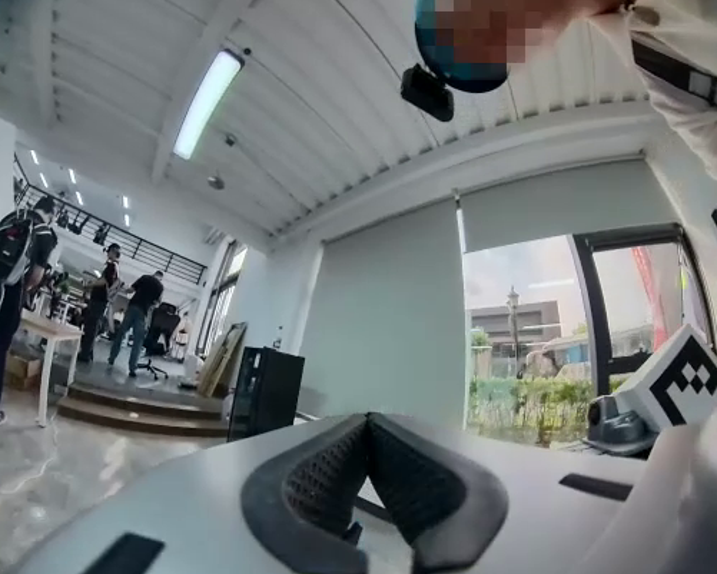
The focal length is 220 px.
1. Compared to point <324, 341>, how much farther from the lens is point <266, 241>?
1.34 m.
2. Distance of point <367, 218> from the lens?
2.60 m.
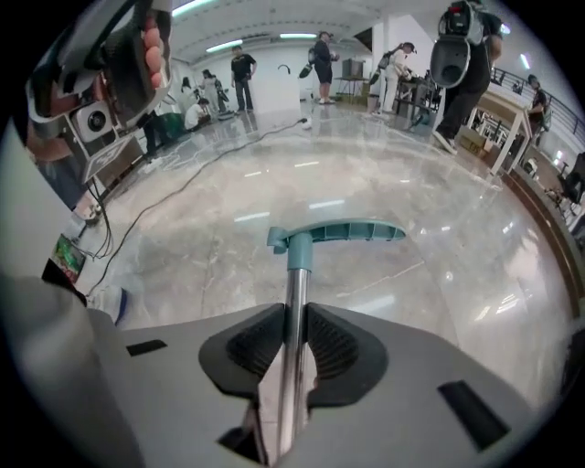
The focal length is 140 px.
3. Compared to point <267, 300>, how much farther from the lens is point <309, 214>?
0.10 m.
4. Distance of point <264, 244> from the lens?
0.27 m.
